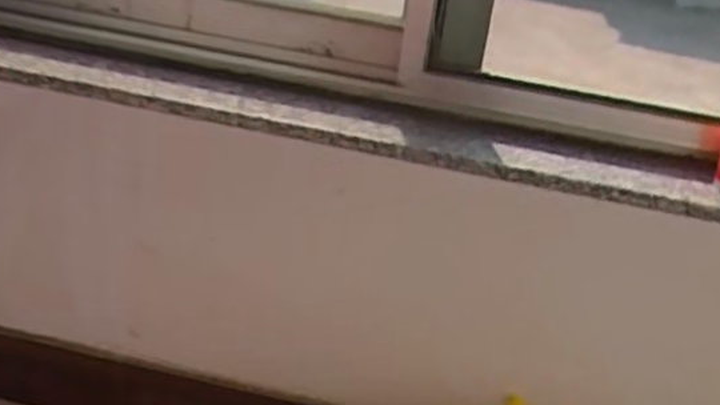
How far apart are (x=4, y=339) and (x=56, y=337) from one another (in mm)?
87

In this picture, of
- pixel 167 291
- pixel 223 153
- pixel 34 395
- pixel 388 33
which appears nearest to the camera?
pixel 223 153

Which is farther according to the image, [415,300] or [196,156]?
[415,300]

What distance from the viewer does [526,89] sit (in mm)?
1023

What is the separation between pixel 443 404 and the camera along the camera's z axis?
1.16 metres

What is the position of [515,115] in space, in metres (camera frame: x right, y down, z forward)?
(0.190, -0.107, 0.990)

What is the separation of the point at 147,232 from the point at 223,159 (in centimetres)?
20.1

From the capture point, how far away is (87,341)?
1.21m

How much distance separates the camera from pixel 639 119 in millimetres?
1035

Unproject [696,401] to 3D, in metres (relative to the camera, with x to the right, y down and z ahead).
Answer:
(0.459, 0.272, 1.088)

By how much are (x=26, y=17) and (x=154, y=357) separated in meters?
0.51

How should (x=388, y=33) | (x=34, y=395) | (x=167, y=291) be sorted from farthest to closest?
(x=34, y=395) > (x=167, y=291) > (x=388, y=33)

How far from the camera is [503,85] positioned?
1.01 metres

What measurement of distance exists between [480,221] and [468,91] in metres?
0.17

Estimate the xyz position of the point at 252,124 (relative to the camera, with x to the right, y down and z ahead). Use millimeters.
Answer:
(-119, -86, 901)

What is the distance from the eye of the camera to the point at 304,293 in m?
1.10

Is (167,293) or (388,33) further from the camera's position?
(167,293)

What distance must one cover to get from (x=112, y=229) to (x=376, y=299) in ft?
1.21

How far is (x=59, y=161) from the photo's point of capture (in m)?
1.04

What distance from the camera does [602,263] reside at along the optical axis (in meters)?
0.96

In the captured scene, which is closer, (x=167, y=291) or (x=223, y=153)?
(x=223, y=153)

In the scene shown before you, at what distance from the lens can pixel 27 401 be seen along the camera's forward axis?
1.27 metres

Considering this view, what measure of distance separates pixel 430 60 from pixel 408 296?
31.0cm
